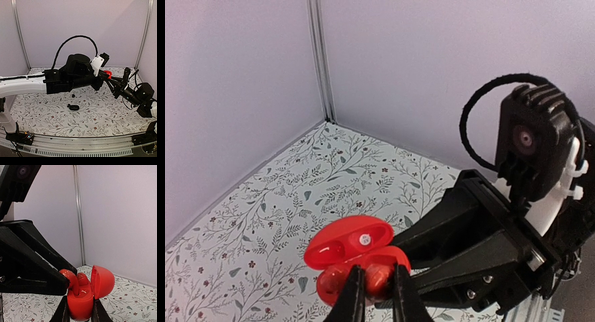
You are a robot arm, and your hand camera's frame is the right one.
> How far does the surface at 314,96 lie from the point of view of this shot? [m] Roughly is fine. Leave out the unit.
0.76
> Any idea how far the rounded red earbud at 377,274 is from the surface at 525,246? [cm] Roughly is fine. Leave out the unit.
8
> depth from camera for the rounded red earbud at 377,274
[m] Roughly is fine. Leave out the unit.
0.09
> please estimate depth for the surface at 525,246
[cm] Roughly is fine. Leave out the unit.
10
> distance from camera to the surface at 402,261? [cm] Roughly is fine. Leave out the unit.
10
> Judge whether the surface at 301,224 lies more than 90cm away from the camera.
no
